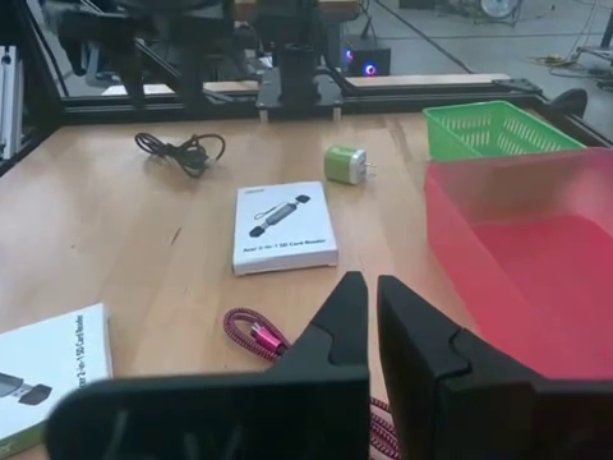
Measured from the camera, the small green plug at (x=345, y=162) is 442 millimetres away.
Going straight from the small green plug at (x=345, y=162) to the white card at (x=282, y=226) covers 120 millimetres.
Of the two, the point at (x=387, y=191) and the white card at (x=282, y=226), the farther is the point at (x=387, y=191).
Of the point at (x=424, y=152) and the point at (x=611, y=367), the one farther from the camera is the point at (x=424, y=152).
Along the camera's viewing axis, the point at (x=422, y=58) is 3419 millimetres out.
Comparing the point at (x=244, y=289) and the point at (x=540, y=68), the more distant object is the point at (x=540, y=68).
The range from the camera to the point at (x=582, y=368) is 247 millimetres.
